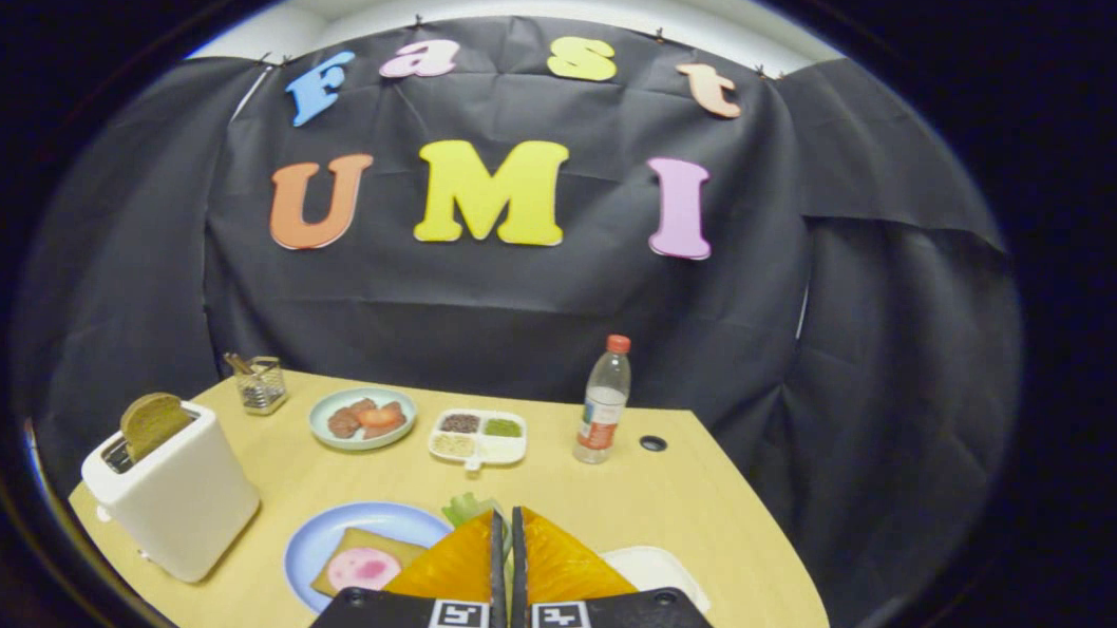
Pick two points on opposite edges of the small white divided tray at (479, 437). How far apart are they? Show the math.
Actual size ≈ 16.5 cm
Opposite edges: (430, 437), (527, 442)
Size in pixels = √((527 - 430)² + (442 - 437)²) = 97 px
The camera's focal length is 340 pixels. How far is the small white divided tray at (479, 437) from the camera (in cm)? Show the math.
Depth = focal length × actual size / size in pixels = 340 × 16.5 / 97 = 57.8 cm
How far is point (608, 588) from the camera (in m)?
0.076
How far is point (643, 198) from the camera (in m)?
0.708
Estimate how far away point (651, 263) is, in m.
0.769
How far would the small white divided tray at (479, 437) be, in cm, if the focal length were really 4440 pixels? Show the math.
Depth = focal length × actual size / size in pixels = 4440 × 16.5 / 97 = 755.3 cm
